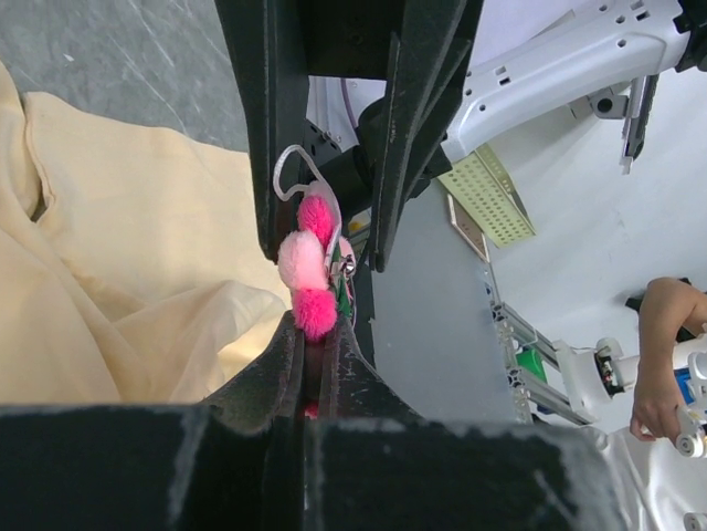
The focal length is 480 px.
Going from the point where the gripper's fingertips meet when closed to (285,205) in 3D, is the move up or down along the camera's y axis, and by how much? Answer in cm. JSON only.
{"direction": "up", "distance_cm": 3.6}

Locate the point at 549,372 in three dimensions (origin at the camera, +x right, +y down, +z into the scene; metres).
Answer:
(0.396, 0.216, 0.969)

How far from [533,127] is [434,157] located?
806 mm

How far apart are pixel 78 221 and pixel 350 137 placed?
0.423m

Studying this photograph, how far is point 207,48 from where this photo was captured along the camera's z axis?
457 millimetres

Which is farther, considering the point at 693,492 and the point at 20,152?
the point at 693,492

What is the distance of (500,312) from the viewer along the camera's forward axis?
0.849m

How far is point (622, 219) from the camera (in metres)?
1.562

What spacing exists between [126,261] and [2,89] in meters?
0.117

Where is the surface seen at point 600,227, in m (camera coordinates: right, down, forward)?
(0.820, -0.127, 1.597)

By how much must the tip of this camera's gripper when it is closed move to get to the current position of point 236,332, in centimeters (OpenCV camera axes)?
(-5.0, 1.6, 9.5)

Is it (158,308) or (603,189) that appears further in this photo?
(603,189)

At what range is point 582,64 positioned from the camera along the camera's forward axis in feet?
1.230

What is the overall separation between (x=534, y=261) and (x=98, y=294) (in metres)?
1.704

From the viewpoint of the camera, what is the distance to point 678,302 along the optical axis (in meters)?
0.813

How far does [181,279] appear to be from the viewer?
0.323m

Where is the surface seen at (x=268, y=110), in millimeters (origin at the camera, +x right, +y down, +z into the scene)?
(-23, -42, 129)

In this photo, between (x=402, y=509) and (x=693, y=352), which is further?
(x=693, y=352)

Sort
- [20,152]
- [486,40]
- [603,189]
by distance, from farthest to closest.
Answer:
1. [603,189]
2. [486,40]
3. [20,152]

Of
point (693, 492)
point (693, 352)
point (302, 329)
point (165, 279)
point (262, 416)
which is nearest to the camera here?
point (262, 416)

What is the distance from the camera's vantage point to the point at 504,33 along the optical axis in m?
0.704

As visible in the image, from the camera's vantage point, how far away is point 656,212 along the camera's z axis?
154.4cm

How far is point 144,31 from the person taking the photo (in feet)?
1.290

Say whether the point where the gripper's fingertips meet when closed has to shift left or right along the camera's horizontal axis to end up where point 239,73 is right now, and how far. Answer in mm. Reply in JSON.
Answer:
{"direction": "left", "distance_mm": 21}

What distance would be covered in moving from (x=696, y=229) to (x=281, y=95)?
1944 mm

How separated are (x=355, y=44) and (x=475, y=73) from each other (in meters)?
0.276

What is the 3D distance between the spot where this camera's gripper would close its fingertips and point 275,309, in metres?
0.188
